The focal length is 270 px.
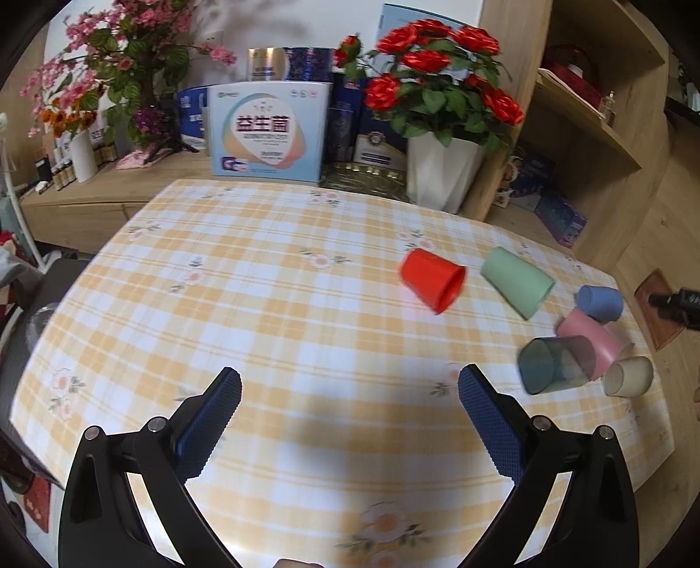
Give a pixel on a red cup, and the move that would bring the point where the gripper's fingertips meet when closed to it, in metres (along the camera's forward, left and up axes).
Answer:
(431, 279), offset (0.162, -0.094, 0.047)

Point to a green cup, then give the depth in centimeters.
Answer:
(516, 282), 32.3 centimeters

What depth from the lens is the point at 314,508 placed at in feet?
0.517

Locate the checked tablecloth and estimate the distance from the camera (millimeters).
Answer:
(262,306), 290 millimeters

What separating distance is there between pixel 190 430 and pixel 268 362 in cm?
18.4

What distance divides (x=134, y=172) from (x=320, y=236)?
2.380 ft

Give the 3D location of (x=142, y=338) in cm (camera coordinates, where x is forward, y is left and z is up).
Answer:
(23.0, 22.6, -5.3)

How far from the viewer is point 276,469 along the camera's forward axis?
0.579 ft

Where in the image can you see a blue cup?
[599,302]

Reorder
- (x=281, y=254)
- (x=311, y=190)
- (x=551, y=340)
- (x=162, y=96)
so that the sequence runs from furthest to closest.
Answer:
1. (x=162, y=96)
2. (x=311, y=190)
3. (x=281, y=254)
4. (x=551, y=340)

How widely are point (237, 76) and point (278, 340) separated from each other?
855 millimetres

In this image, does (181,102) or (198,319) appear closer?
(198,319)

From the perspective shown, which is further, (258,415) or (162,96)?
(162,96)

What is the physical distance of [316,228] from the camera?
1.342ft

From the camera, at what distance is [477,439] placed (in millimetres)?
212

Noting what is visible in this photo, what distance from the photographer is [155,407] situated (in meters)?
0.186

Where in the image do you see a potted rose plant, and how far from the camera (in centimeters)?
(442, 131), 37.4 centimeters

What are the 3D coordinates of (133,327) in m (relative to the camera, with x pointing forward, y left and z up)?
(0.235, 0.247, -0.043)

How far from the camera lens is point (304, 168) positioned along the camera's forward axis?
0.565m

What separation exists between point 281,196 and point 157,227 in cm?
23.5

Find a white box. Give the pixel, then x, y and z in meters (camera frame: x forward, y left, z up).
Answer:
(267, 131), at (0.499, 0.177, 0.349)

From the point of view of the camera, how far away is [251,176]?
578mm

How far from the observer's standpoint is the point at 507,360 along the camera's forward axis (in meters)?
0.283
